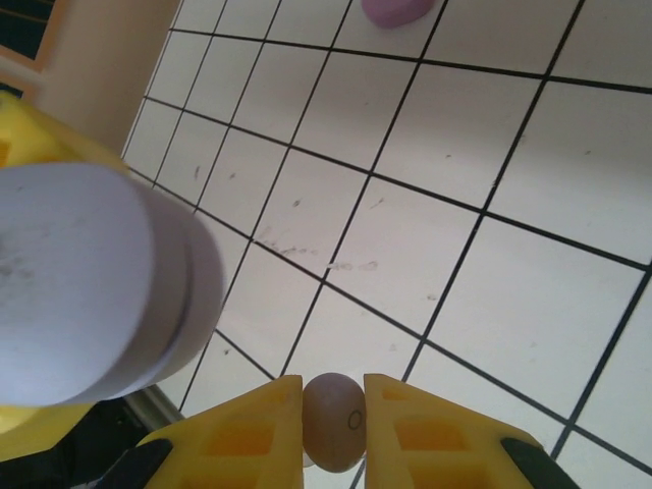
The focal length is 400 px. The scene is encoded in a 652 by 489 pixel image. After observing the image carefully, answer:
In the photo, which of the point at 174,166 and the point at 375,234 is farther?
the point at 174,166

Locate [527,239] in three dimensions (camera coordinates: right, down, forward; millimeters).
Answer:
(132, -6, 263)

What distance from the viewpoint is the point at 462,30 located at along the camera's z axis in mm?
313

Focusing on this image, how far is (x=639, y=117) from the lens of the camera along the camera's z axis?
239 millimetres

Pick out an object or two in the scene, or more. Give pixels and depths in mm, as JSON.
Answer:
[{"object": "case", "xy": [93, 286], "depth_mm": 57}]

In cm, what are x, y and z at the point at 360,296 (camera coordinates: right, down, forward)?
(2.8, 3.9, 32.5)

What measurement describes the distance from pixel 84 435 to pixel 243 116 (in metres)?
0.374

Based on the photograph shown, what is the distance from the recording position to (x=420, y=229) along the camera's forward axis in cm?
30.6

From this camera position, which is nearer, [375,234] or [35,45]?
[375,234]

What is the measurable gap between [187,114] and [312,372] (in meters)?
0.355

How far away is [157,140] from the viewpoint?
0.530 meters

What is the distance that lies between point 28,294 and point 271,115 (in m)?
0.387

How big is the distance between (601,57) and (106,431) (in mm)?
547

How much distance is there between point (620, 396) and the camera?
0.731 ft

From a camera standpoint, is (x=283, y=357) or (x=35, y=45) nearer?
(x=283, y=357)

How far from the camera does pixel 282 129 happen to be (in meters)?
0.404

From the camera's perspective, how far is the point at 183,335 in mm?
68

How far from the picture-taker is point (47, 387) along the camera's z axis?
0.057 metres
